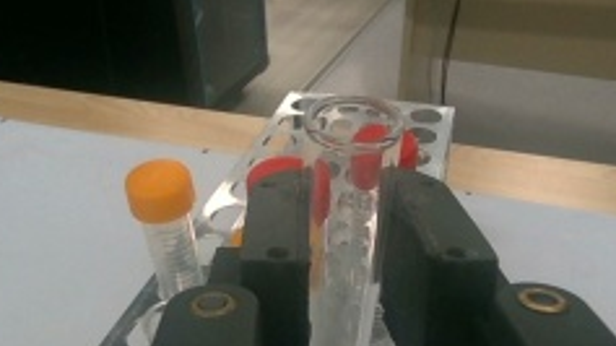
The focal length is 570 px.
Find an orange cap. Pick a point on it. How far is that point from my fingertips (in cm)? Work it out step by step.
Where the fingertips would meet: at (348, 256), depth ≈ 11.2 cm
Orange cap: at (159, 191), depth ≈ 17.4 cm
Forward = object depth − fingertip depth = 17.4 − 11.2 = 6.2 cm
Right of the fingertips ≈ -5.3 cm
Down from the fingertips ≈ -1.6 cm
Distance = √(forward² + right² + down²) = √(6.2² + (-5.3)² + (-1.6)²) = 8.3 cm
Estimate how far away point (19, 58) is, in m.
1.284
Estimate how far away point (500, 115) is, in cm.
193.8
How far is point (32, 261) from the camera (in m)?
0.344
